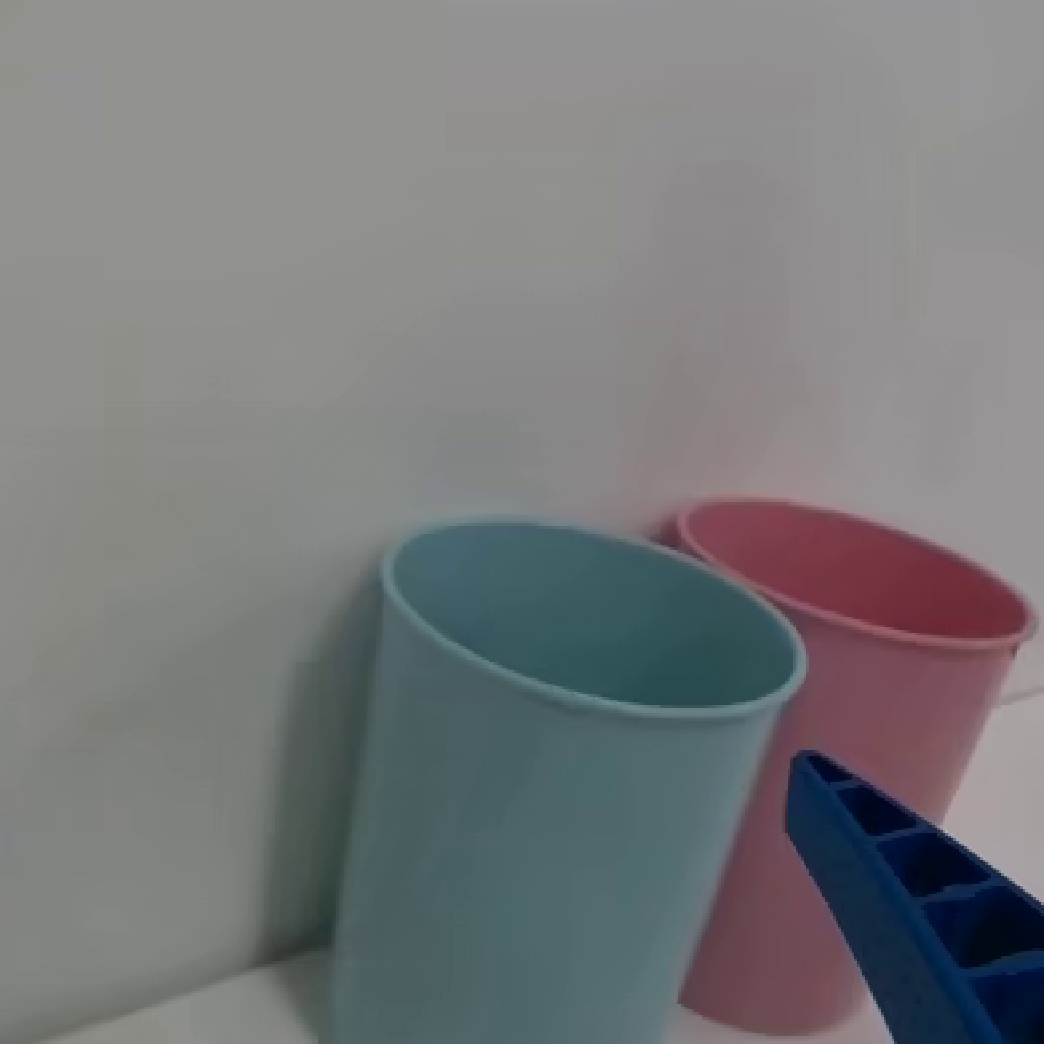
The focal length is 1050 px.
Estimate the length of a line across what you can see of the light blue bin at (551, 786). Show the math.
Physical size ~ 14.3 cm
Opposite edges: (352, 826), (720, 873)
Apparent size = sqrt((720 - 352)**2 + (873 - 826)**2) = 371 px
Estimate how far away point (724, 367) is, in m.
0.531
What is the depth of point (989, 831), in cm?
69.3
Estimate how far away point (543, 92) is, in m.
0.418
